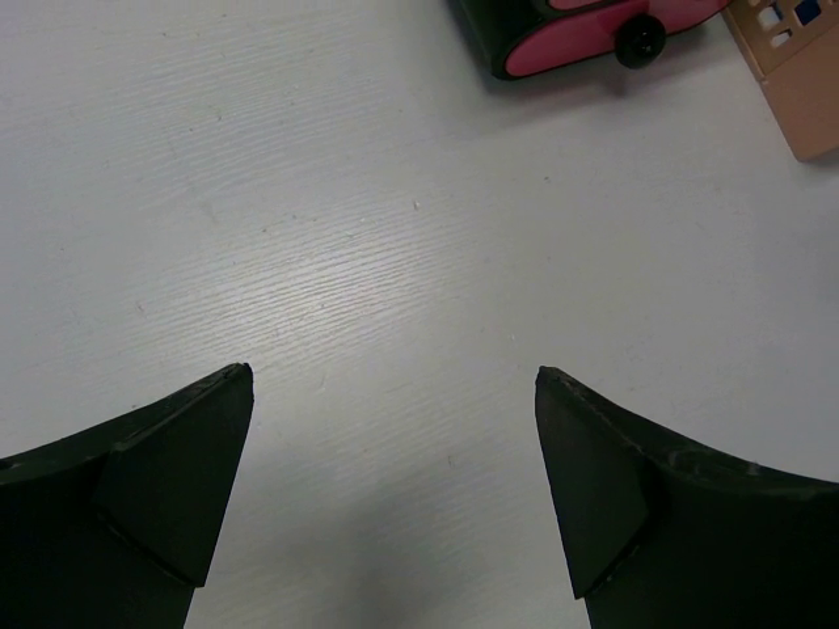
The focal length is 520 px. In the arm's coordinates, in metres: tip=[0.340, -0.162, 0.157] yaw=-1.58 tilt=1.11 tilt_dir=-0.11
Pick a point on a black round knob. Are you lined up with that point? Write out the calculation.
Black round knob: at (639, 39)
Where the gripper would land if lowered straight down: (348, 402)
Offset right in the picture ≈ 0.167 m
Offset up in the picture ≈ 0.221 m
Picture right, in the arm's axes = (cos(yaw), sin(yaw)) = (cos(-1.58), sin(-1.58)) = (-0.009, -1.000)
Picture up, in the arm's axes = (-sin(yaw), cos(yaw)) = (1.000, -0.009)
Move = offset right × picture right + offset up × picture up = 0.167 × (-0.009, -1.000) + 0.221 × (1.000, -0.009) = (0.219, -0.169) m
New position = tip + move = (0.340, -0.162) + (0.219, -0.169) = (0.559, -0.331) m
Length of the move = √(0.219² + (-0.169)²) = 0.277 m
Lined up (within 0.02 m)? 0.277 ≥ 0.02, so no
